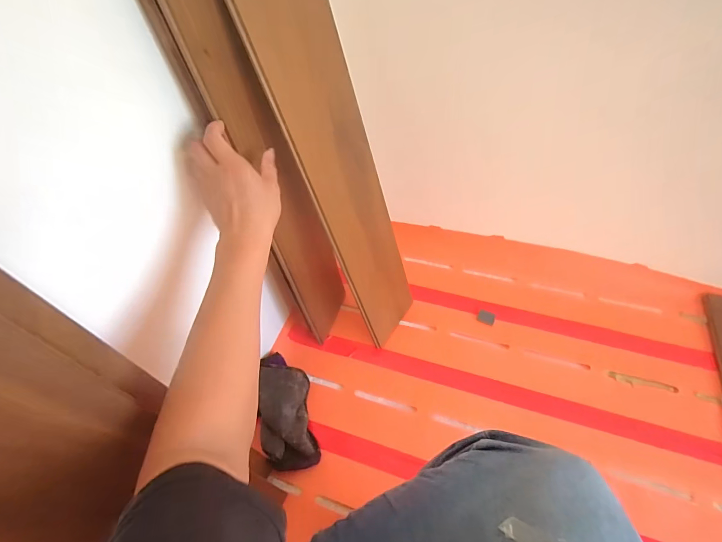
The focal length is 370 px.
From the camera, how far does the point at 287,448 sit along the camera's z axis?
27.89 inches

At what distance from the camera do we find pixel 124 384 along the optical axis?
0.361m

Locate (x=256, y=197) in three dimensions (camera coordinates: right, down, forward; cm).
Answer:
(-12.3, -8.7, 43.1)

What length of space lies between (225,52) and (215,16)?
0.036 meters

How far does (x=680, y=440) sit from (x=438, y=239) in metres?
0.667

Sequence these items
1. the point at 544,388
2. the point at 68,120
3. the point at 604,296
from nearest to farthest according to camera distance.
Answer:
the point at 68,120
the point at 544,388
the point at 604,296

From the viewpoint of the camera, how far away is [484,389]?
813mm

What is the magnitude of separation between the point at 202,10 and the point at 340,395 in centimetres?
70.6

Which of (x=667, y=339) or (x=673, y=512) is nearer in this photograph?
(x=673, y=512)

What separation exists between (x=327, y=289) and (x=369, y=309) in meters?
0.110

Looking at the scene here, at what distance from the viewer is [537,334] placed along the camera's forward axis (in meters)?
0.828

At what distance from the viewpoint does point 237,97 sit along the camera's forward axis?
483 millimetres

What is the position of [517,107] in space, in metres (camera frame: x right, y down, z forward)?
(0.349, -0.364, 0.815)

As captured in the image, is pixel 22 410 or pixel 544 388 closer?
pixel 22 410

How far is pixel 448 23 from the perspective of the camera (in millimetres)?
797

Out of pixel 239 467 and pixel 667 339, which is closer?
pixel 239 467

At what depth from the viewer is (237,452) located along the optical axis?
34.8 centimetres

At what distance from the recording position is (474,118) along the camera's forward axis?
0.898 metres

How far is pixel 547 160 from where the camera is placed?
2.973 ft

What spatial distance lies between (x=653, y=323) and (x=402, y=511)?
0.915 m

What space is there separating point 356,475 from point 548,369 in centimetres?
47.6

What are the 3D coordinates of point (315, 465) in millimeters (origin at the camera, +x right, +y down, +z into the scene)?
(-91, 394, 740)

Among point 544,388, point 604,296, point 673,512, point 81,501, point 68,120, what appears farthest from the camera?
point 604,296
